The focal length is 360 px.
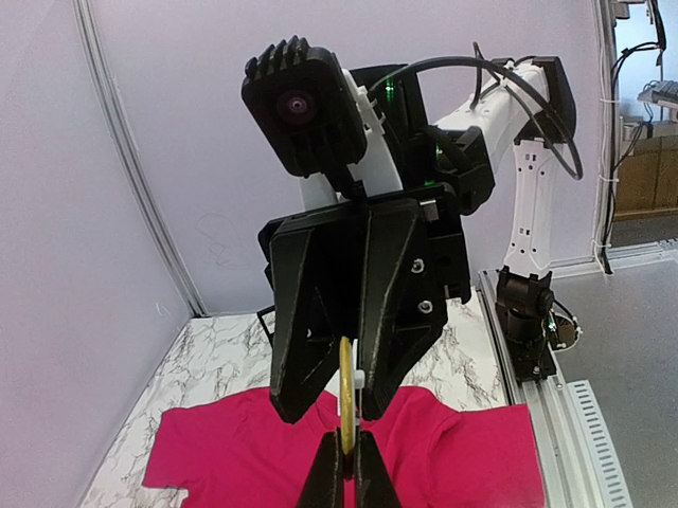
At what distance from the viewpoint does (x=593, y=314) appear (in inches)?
21.67

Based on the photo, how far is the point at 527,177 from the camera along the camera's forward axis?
0.424m

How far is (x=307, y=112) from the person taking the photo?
0.125 meters

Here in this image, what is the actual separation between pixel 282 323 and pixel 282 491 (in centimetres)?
41.8

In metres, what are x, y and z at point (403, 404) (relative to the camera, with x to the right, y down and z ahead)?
(0.084, 0.210, 0.489)

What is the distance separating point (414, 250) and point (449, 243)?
3.5cm

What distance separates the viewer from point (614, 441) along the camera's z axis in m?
0.345

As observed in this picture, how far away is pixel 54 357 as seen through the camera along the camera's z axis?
477mm

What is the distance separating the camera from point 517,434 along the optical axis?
0.410m

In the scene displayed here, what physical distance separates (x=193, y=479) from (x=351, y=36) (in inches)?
30.90

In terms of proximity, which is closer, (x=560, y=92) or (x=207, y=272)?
(x=560, y=92)

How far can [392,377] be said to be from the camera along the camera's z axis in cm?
12.6

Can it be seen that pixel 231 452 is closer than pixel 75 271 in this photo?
Yes

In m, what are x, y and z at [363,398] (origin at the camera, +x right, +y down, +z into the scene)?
(0.005, 0.041, 0.102)

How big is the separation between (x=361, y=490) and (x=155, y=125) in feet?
2.712

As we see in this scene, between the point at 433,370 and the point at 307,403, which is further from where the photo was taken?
the point at 433,370

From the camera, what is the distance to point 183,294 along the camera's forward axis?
881 mm

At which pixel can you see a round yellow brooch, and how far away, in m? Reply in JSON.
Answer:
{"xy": [346, 397], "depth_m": 0.087}
